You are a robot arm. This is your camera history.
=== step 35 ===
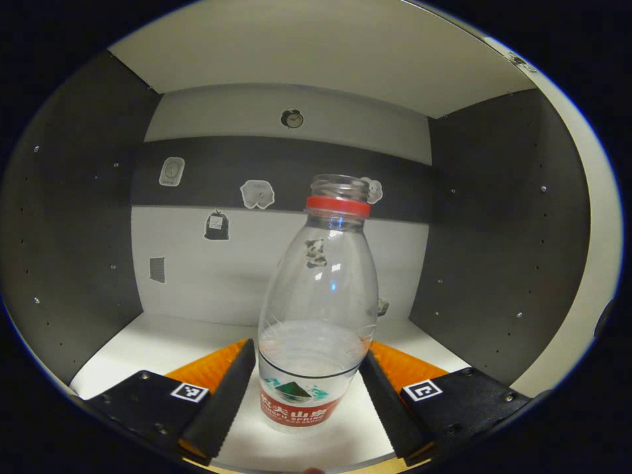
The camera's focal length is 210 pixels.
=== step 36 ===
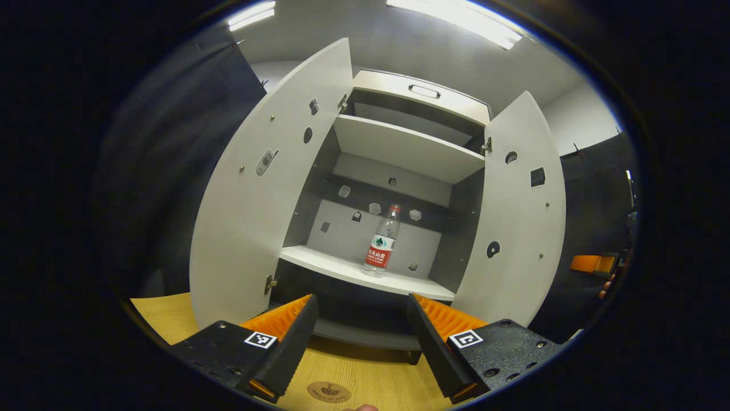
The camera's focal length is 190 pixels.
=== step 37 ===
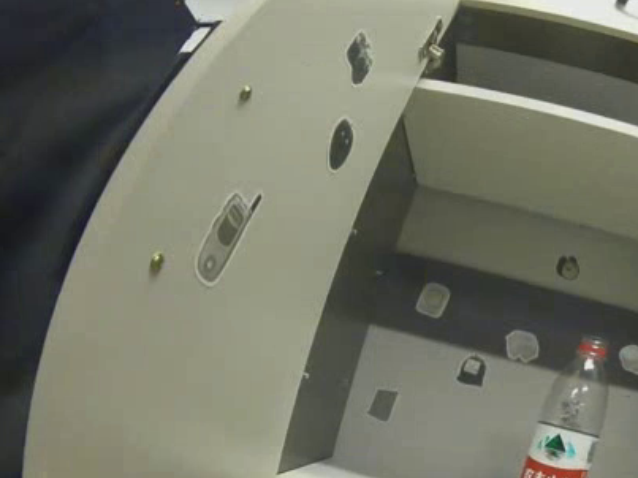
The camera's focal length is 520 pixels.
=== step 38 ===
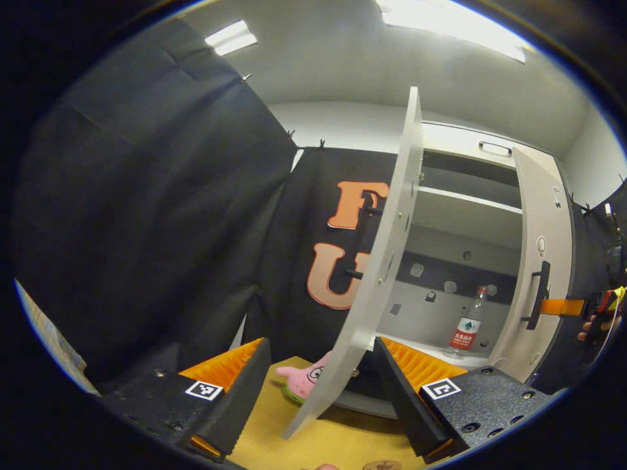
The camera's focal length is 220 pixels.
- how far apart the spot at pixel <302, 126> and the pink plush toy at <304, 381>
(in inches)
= 82.7
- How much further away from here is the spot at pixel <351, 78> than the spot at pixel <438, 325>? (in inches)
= 35.3
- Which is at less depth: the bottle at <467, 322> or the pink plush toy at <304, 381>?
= bottle
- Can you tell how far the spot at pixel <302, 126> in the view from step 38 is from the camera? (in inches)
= 69.0
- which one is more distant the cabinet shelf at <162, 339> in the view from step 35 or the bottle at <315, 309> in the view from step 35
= cabinet shelf
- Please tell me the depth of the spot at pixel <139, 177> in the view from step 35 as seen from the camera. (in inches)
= 8.7
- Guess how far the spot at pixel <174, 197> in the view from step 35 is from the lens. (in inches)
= 9.6
